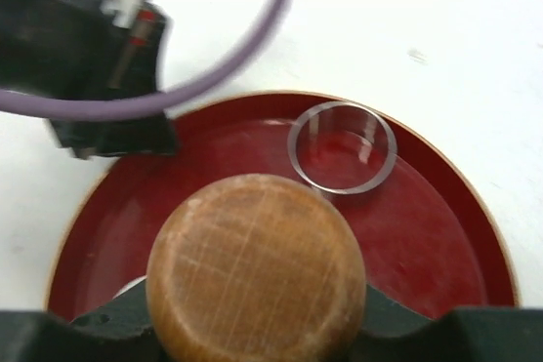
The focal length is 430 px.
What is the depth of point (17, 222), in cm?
33.5
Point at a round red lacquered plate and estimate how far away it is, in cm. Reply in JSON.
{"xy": [437, 261], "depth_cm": 28.7}
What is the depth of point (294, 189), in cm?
8.0
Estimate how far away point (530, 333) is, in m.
0.033
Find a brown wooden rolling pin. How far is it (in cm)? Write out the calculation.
Position in the image: (258, 276)
Edge pixels: (174, 210), (335, 360)
Size in the image = √((335 - 174)² + (360 - 210)²) = 220 px
Real size ≈ 3.9 cm
Distance from the camera = focal length · real size / size in the image = 430 · 3.9 / 220 = 7.6 cm
